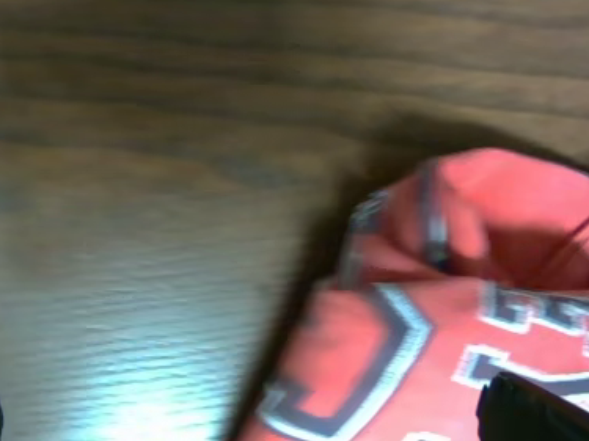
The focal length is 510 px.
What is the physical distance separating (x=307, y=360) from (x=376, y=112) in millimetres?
90

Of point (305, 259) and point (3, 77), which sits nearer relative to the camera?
point (3, 77)

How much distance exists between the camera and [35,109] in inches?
5.94

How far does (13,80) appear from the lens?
14.8 cm

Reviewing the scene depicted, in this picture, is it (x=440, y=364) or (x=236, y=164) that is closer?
(x=440, y=364)

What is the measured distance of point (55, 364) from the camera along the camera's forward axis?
0.16m

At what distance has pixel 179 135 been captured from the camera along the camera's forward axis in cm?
16.5

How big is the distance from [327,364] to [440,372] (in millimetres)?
32

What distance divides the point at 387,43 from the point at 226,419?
0.479 feet

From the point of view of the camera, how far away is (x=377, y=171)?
0.620ft

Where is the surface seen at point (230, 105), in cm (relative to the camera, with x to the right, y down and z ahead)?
(-2.2, -3.8, 17.0)

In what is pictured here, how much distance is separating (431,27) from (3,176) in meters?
0.15

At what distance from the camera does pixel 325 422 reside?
0.16 m

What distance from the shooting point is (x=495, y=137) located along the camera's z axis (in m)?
0.20

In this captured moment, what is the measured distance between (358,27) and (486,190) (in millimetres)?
72

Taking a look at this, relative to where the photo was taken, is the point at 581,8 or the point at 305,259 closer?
the point at 305,259

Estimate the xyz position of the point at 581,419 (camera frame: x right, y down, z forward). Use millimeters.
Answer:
(41, 29, 77)

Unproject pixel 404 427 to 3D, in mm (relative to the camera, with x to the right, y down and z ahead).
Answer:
(32, 62, 155)

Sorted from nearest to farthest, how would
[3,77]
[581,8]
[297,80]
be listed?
[3,77] → [297,80] → [581,8]

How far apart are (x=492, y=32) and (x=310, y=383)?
0.473ft

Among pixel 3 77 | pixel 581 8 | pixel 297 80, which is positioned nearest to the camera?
pixel 3 77

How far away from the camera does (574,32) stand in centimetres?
20.9

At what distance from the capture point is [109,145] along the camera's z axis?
159 millimetres
